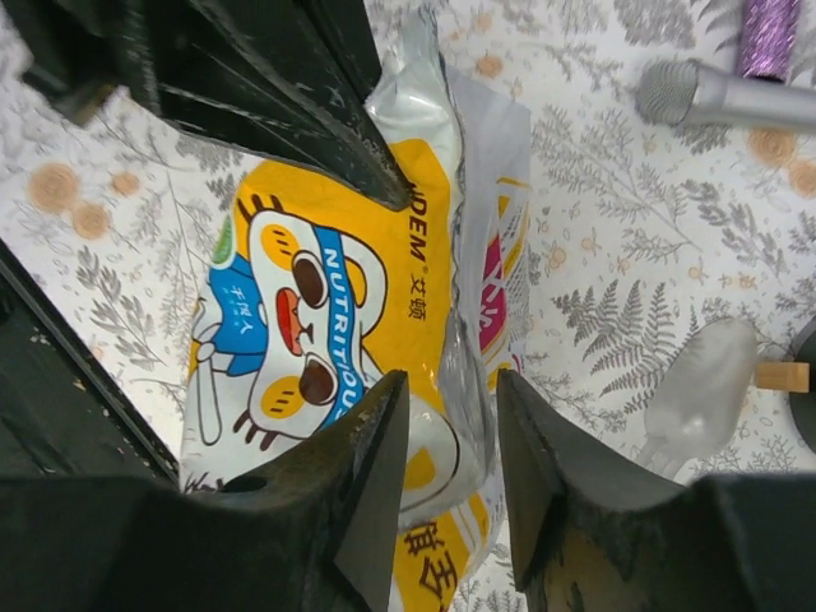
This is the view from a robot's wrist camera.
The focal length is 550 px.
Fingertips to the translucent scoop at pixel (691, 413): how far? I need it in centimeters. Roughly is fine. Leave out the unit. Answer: 32
